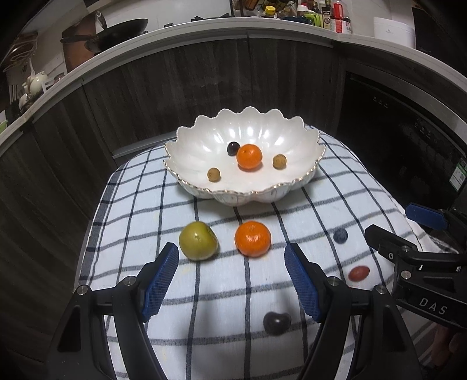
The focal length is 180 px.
Before I pick it up, is the green fruit @ (198, 243) wider than 10 cm? Answer yes or no. no
would the tangerine @ (252, 235) be more than 6 cm across
Answer yes or no. no
Which lies at the greater depth: the white scalloped bowl or the dark round fruit @ (276, 324)? the white scalloped bowl
